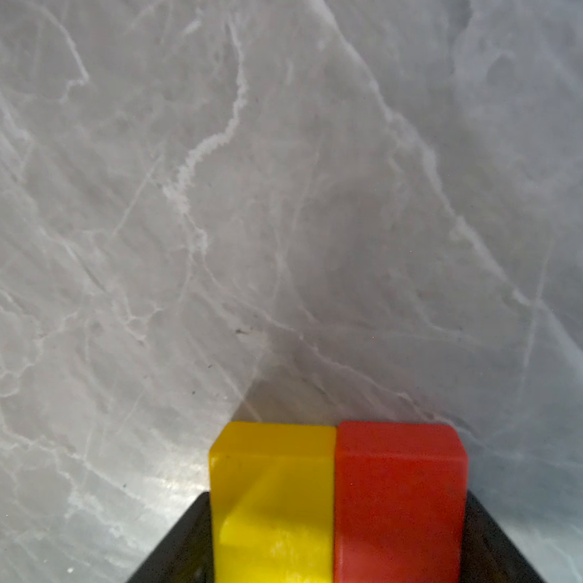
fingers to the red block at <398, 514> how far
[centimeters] 2.0 cm
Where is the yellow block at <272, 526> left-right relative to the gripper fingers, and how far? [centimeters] left 1.4 cm
